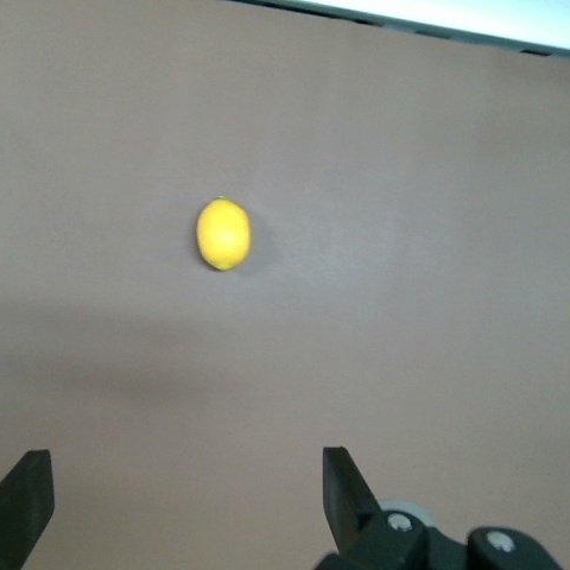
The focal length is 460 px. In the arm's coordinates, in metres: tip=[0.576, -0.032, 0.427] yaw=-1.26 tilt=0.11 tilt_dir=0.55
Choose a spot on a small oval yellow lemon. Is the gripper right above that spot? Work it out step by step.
Small oval yellow lemon: pixel (222, 220)
Spot straight below the gripper: (216, 329)
Offset right in the picture ≈ 0.010 m
Offset up in the picture ≈ 0.132 m
Picture right, in the arm's axes = (cos(yaw), sin(yaw)) = (cos(-1.26), sin(-1.26)) = (0.306, -0.952)
Picture up, in the arm's axes = (-sin(yaw), cos(yaw)) = (0.952, 0.306)
Move = offset right × picture right + offset up × picture up = 0.010 × (0.306, -0.952) + 0.132 × (0.952, 0.306) = (0.129, 0.031) m
New position = tip + move = (0.576, -0.032) + (0.129, 0.031) = (0.705, -0.001) m
Length of the move = √(0.129² + 0.031²) = 0.133 m
Lined up (within 0.02 m)? 0.133 ≥ 0.02, so no
